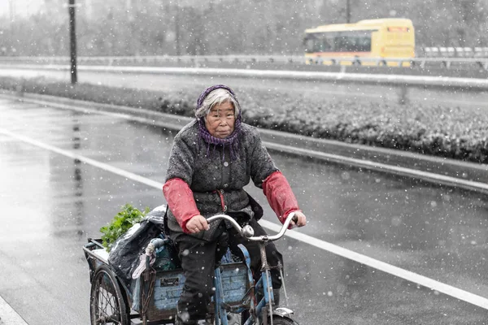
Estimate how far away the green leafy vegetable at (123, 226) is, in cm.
508.6
